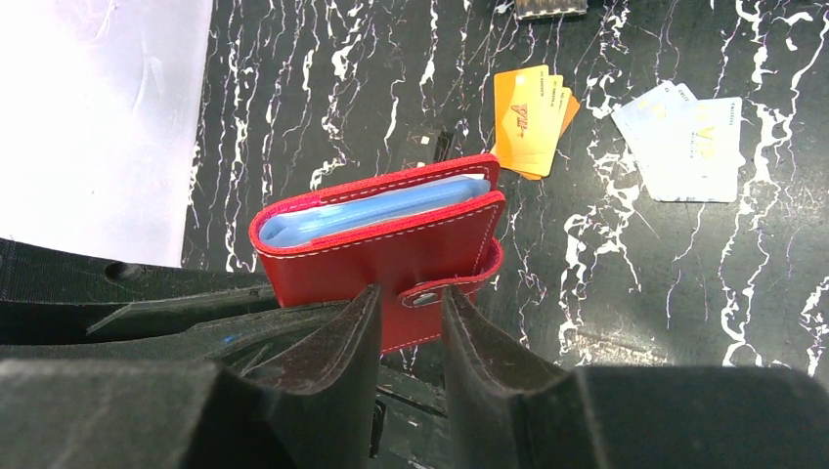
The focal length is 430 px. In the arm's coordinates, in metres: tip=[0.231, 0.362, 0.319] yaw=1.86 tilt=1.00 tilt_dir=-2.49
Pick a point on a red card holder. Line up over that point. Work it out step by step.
Red card holder: at (421, 253)
Spot straight below the gripper: (421, 290)
Error right in the image: about 0.008 m
Error up in the image: about 0.014 m
Image right, in the arm's axes = (cos(yaw), sin(yaw)) = (cos(1.86), sin(1.86)) = (-0.285, 0.958)
Image up, in the arm's axes = (-sin(yaw), cos(yaw)) = (-0.958, -0.285)
Move = error right * image right + error up * image up = 0.008 * (-0.285, 0.958) + 0.014 * (-0.958, -0.285) = (-0.016, 0.004) m
Goal = tip + move = (0.231, 0.362) + (-0.016, 0.004) = (0.215, 0.366) m
Distance to move = sqrt((-0.016)^2 + 0.004^2) = 0.016 m
Already lined up (within 0.02 m)? 0.016 < 0.02, so yes
